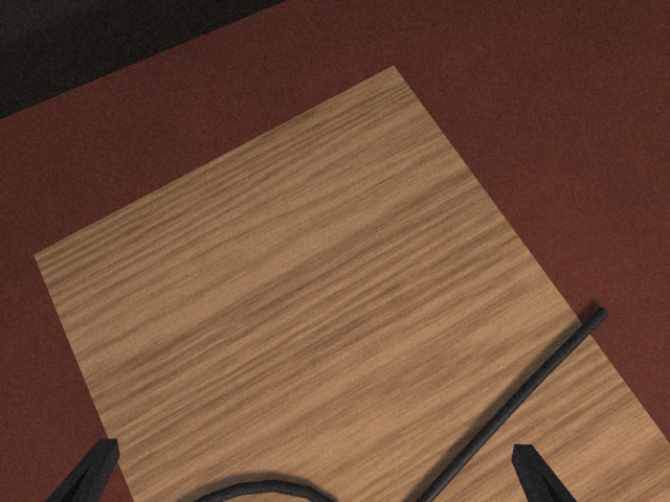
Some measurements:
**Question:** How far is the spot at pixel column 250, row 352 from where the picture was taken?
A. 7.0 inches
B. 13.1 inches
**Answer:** B

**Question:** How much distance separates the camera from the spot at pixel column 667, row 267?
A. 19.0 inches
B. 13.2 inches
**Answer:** B

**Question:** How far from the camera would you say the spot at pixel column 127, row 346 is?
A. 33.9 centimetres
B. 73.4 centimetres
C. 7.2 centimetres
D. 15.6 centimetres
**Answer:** A

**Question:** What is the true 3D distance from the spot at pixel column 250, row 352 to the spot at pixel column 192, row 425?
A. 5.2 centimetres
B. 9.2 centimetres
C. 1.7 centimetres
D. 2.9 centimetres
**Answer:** A

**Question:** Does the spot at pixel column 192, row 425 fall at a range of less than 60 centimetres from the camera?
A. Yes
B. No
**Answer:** A

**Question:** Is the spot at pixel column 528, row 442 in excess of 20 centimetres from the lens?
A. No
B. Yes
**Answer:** B

